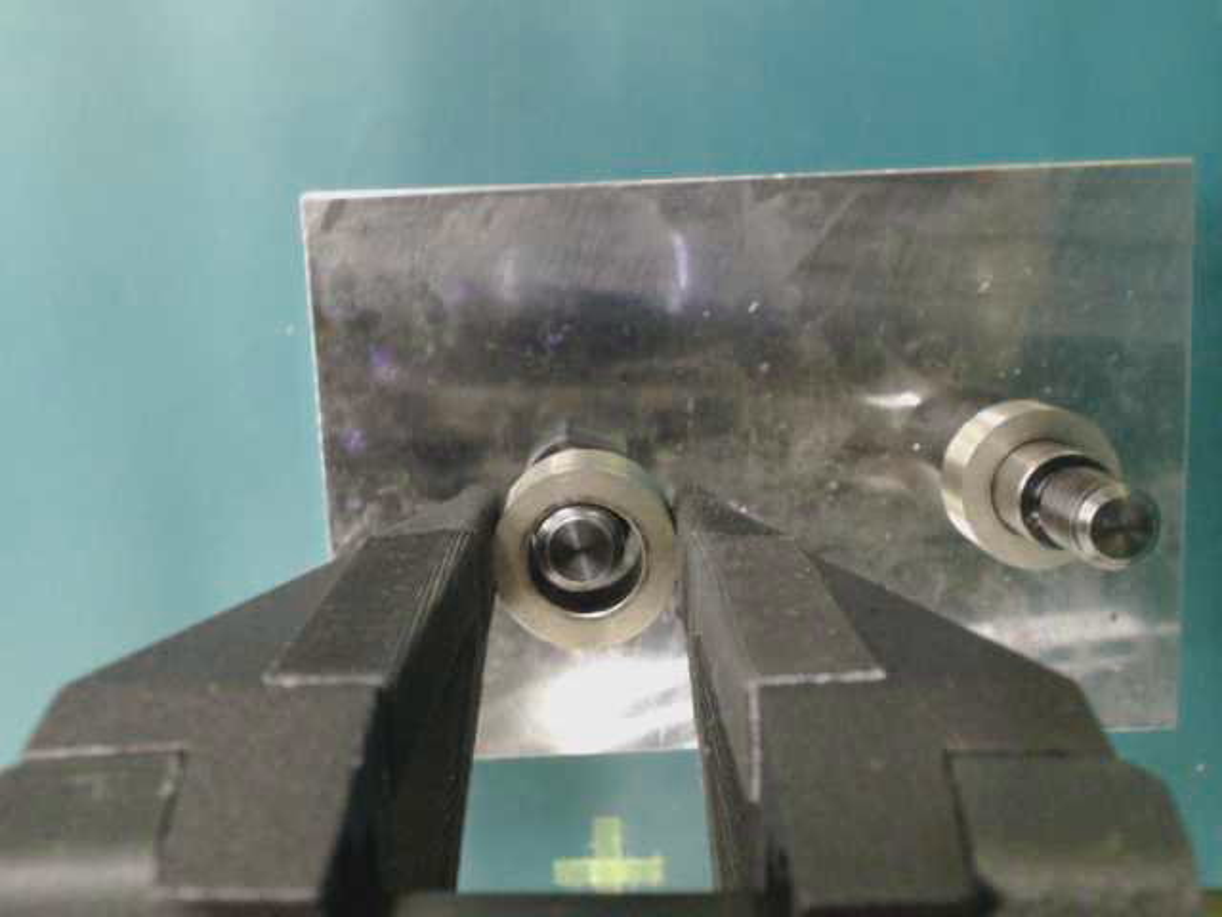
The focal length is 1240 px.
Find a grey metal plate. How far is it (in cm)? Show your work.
Pixel: (760, 325)
Endpoints: (328, 471), (1183, 443)
Apparent size = √((1183 − 328)² + (471 − 443)²) = 855 px
True size ≈ 14.6 cm
Depth = focal length × true size / apparent size = 1240 × 14.6 / 855 = 21.2 cm
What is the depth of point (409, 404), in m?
0.209
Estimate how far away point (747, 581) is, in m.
0.114
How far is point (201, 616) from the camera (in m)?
0.240
